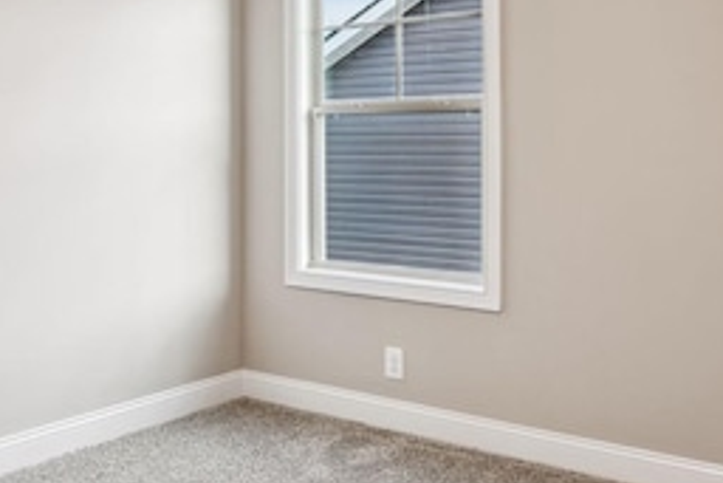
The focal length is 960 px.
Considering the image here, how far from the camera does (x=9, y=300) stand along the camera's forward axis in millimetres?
3450

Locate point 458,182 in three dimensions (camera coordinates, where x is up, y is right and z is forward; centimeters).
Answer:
(26, 39, 417)

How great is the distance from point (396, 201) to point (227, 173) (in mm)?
809

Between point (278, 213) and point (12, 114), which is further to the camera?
point (278, 213)

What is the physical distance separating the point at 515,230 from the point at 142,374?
165 centimetres

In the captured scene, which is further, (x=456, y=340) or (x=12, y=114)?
(x=456, y=340)

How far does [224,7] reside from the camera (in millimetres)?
4426

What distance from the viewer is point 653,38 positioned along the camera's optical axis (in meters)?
3.61

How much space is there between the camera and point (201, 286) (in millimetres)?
4392

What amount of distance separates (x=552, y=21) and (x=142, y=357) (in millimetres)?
2144

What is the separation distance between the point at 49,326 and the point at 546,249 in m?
1.93

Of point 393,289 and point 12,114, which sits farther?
point 393,289

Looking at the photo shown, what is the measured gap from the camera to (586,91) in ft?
12.3

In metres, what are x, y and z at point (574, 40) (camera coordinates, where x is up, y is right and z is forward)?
(0.76, 0.78, 3.75)

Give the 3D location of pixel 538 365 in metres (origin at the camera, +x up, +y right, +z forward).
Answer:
(-0.47, 0.65, 3.93)

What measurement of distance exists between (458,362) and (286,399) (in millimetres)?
892

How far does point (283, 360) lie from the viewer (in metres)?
4.57

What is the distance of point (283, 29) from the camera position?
442 cm

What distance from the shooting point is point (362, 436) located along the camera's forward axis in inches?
163

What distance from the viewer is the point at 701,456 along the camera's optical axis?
3643 millimetres

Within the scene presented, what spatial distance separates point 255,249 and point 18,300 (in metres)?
1.37
